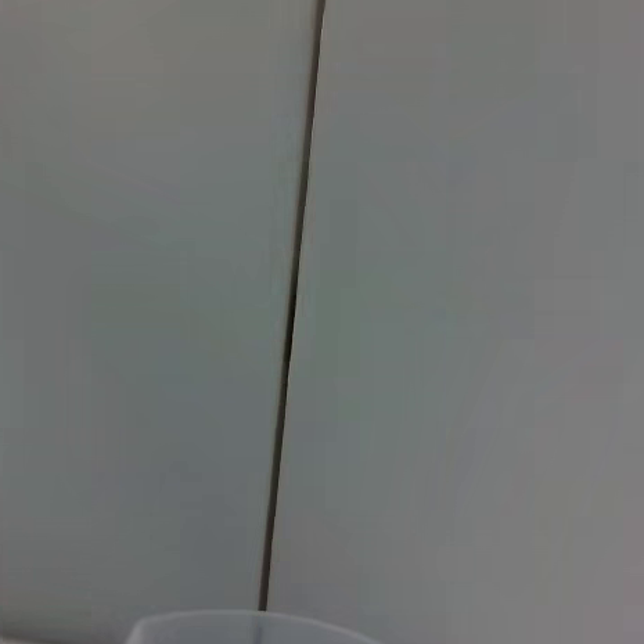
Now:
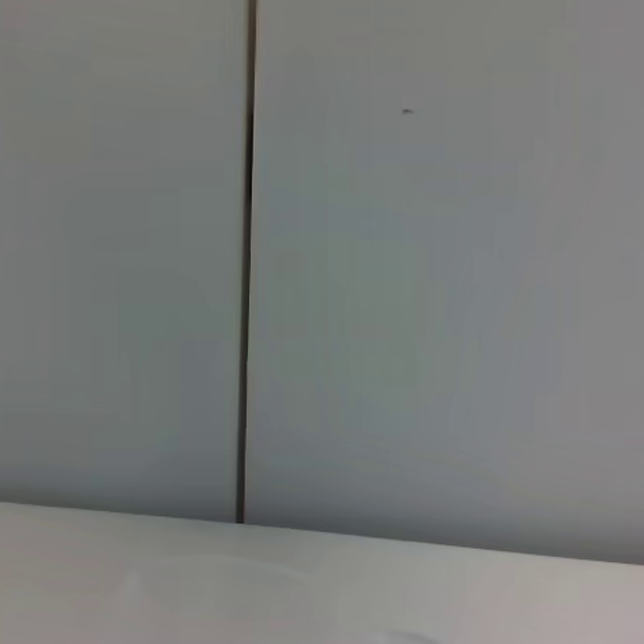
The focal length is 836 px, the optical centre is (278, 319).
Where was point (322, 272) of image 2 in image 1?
[351, 450]
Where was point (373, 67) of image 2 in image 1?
[409, 264]
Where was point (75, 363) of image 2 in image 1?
[104, 523]
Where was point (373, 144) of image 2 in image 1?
[406, 334]
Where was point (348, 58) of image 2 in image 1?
[386, 255]
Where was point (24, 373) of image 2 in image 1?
[53, 530]
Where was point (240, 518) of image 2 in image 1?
out of view
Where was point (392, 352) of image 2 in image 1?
[417, 535]
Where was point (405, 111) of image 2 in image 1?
[437, 306]
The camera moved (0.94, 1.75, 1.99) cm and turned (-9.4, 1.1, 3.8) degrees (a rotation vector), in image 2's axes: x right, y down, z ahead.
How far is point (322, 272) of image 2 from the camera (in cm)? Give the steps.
Same point in image 1: (351, 450)
Lens distortion: small
With the camera's turn undone = (351, 450) rotated by (9.4, -1.1, -3.8) degrees = (338, 307)
Shift in y = 307 - 272 = 35 px
Pixels from centre = 307 - 319 = -12 px
Depth = (focal length · move down - pixels from centre · move ahead) / shift = (836 · 1.75 - (-12) · 1.99) / 35 = (1463 - (-23.88)) / 35 = 1486.88 / 35 = 42.5 cm
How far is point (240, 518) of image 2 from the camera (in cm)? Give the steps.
Same point in image 1: out of view, so can't triangulate
Depth ≈ 46.1 cm
